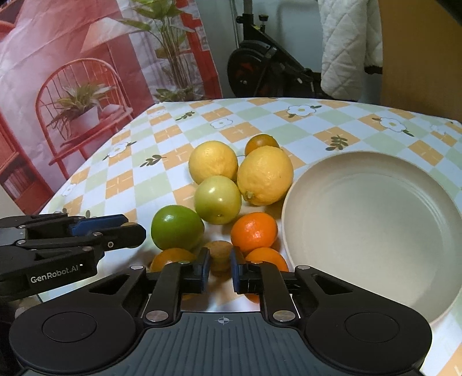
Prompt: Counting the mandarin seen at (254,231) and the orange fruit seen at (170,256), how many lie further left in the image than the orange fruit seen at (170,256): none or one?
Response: None.

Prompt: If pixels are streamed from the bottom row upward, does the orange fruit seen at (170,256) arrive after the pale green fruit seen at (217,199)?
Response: No.

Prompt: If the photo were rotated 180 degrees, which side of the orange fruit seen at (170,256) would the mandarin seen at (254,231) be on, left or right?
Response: Left.

